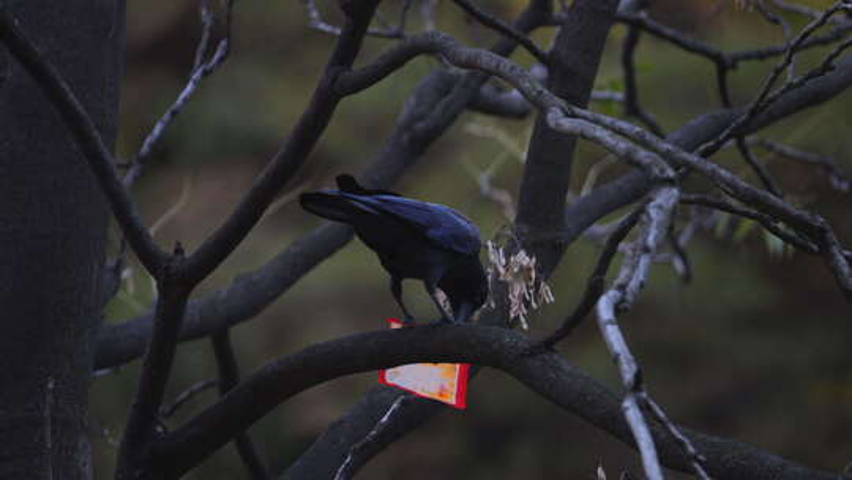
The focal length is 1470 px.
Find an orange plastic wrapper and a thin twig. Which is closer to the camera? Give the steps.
Orange plastic wrapper: at (429, 379), depth ≈ 294.0 cm
Thin twig: at (594, 281), depth ≈ 233.4 cm
Depths: 233.4 < 294.0
Closer to the camera: thin twig
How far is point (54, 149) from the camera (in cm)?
306.3
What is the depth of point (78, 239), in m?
3.055
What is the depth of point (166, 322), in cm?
288.0
